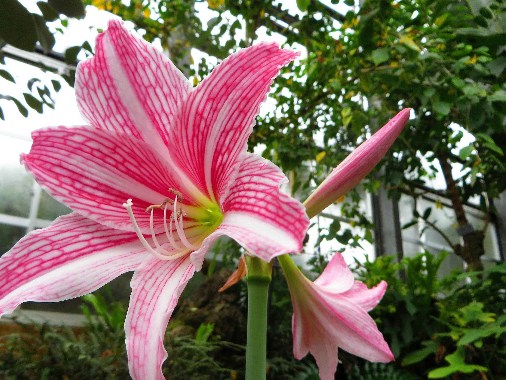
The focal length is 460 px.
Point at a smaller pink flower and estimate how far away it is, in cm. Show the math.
Position in the image: (333, 317)
Opposite edges: (287, 255), (363, 358)
Span in the image = sqrt((363 - 287)**2 + (358 - 255)**2) = 128 px
Real span ~ 7.1 cm
Depth = focal length * real span / span in the image = 460 * 7.1 / 128 = 25.5 cm
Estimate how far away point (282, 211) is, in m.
0.204
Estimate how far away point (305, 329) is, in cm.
26.3
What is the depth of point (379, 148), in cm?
21.8
